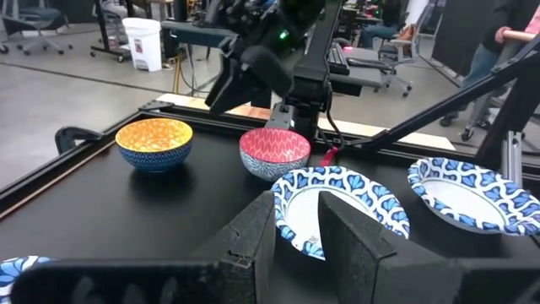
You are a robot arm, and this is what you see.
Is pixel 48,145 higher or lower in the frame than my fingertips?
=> In the frame, pixel 48,145 appears higher than the fingertips.
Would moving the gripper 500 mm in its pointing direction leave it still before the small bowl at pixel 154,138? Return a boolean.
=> False
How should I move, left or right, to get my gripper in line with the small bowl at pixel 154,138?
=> From what I can see, left.
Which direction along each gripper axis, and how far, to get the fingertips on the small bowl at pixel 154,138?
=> It's 221 mm left, 84 mm down and 369 mm forward in the gripper's frame.
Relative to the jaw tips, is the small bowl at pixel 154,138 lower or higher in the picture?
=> In the picture, the small bowl at pixel 154,138 appears higher than the jaw tips.
